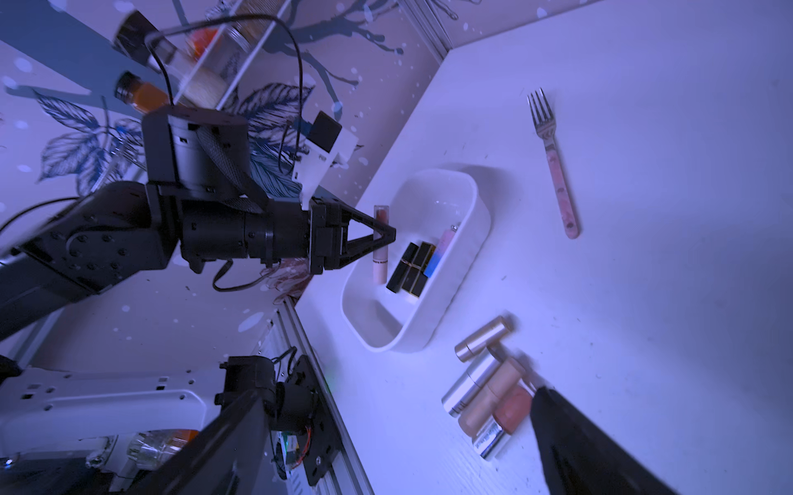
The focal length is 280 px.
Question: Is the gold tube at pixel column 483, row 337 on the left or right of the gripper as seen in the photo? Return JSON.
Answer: {"value": "right"}

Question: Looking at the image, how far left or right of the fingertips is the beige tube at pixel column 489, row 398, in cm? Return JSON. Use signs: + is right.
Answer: {"right_cm": 8.7}

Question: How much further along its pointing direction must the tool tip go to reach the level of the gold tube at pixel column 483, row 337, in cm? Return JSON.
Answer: {"value_cm": 16.5}

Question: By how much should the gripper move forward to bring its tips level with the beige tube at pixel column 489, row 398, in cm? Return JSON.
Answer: {"value_cm": 11.8}

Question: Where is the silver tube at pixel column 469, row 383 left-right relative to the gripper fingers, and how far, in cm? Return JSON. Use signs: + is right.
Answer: {"right_cm": 7.2}

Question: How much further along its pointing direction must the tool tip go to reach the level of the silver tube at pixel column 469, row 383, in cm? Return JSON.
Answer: {"value_cm": 13.5}

